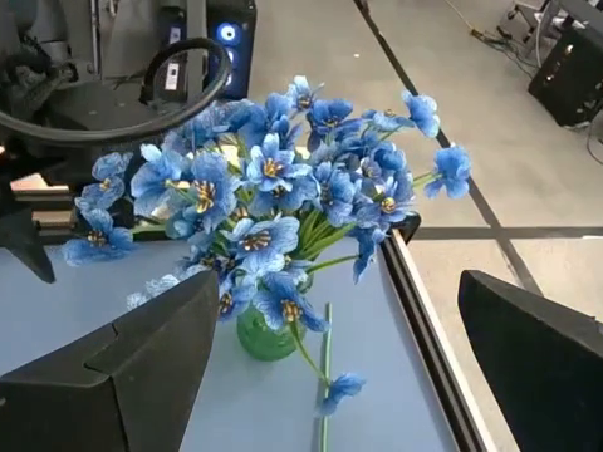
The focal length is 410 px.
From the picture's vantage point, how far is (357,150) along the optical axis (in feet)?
0.887

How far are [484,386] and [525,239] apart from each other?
2.835ft

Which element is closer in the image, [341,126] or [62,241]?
[341,126]

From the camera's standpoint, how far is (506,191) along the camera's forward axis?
215.5cm

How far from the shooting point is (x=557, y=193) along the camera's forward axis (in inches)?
87.33

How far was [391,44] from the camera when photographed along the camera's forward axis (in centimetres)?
314.0

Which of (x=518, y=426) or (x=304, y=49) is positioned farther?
(x=304, y=49)

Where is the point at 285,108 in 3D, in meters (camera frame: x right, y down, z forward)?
(-0.009, -0.070, 0.244)

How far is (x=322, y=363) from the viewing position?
45.5cm

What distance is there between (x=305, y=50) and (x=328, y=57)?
0.538 feet

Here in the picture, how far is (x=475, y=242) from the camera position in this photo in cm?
184.3

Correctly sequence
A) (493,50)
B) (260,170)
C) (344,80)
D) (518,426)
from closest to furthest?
(518,426) < (260,170) < (344,80) < (493,50)

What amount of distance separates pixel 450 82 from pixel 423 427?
2.922m

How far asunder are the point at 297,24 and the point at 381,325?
10.066 ft

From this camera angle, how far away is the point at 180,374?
82 millimetres

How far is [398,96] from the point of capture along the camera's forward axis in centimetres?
263.5

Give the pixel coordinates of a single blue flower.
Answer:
[336, 389]

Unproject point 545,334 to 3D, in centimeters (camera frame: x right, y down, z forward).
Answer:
(4.5, 2.0, 7.3)
